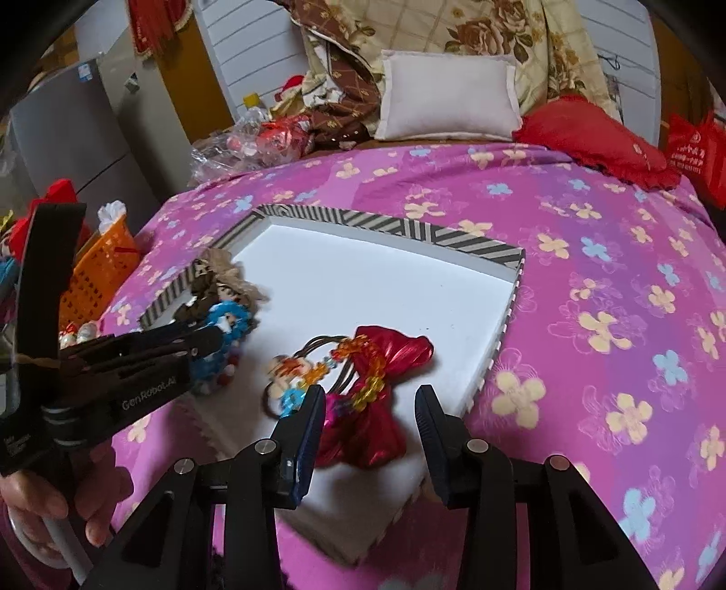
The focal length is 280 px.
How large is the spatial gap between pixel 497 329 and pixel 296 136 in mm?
818

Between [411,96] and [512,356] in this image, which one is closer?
[512,356]

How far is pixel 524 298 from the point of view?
199mm

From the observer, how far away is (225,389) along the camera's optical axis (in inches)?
8.03

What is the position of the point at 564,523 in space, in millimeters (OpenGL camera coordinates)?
(48, -48, -41)

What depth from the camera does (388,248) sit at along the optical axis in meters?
0.266

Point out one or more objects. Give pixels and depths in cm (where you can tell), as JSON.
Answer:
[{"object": "orange bead bracelet", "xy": [363, 368]}, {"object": "red bow", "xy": [384, 395], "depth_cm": 15.0}]

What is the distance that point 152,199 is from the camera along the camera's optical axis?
102.3 cm

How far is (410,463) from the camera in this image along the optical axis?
0.144 metres

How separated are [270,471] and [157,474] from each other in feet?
0.647

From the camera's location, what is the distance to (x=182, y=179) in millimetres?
1219

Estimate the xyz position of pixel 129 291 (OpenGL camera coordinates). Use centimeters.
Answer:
(-45.8, 6.0, -39.9)

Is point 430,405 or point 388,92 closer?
point 430,405

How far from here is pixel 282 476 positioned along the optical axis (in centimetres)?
6.8

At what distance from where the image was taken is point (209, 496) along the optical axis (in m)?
0.062

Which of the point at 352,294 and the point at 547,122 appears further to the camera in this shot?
the point at 547,122

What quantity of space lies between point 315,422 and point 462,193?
0.333 meters

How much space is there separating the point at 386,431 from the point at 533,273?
7.33 inches
